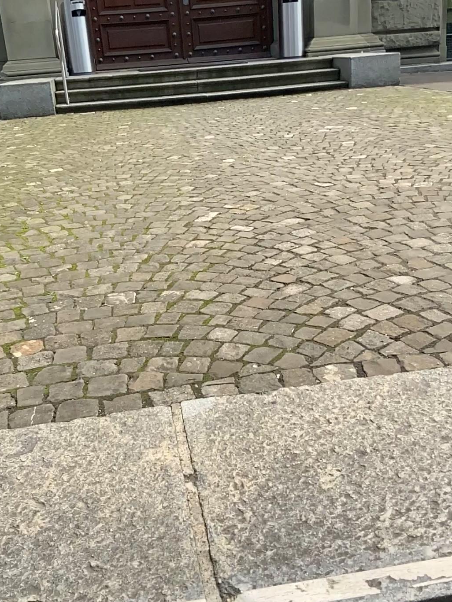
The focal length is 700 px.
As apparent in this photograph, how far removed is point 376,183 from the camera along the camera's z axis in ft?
11.6

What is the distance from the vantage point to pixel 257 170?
4045mm

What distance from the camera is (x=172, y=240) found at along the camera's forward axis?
2926mm

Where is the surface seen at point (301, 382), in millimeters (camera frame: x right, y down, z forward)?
(182, 197, 1711)

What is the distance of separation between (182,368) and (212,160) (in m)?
2.90

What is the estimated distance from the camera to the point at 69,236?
10.2ft

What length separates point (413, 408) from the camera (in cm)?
153

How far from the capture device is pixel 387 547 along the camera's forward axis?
1.17 metres

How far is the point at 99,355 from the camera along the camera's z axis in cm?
195

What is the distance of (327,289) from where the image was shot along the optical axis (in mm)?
2275

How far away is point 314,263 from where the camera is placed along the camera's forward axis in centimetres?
252

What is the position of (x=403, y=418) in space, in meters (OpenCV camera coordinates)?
(0.38, 0.25, 1.49)

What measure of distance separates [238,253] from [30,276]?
0.79 meters

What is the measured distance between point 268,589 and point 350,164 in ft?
10.6

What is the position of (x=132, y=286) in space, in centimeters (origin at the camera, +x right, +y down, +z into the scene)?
(-33, -5, 245)
